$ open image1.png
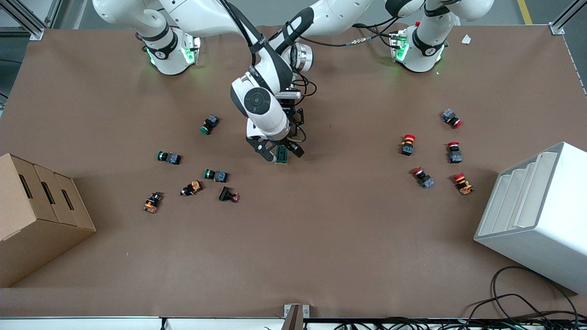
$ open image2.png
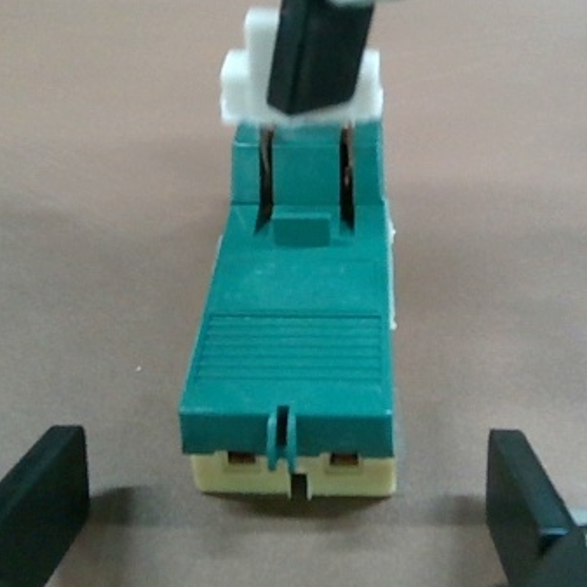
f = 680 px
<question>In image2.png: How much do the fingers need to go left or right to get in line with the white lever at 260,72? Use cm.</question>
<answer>left: 0.7 cm</answer>
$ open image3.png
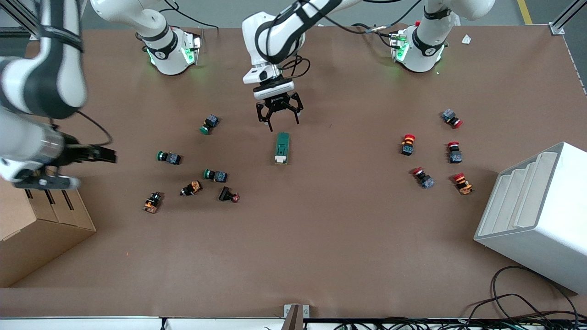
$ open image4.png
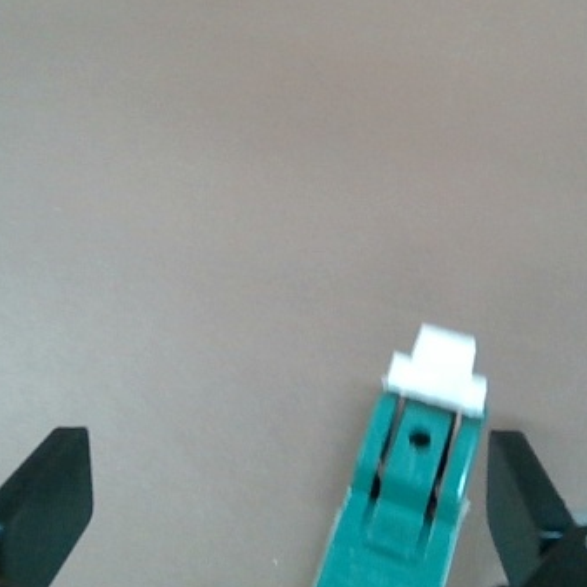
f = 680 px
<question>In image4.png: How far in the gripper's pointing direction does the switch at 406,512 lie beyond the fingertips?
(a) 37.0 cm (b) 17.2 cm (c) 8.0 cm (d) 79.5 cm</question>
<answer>c</answer>
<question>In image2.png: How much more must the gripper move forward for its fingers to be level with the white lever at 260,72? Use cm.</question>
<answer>1.3 cm</answer>
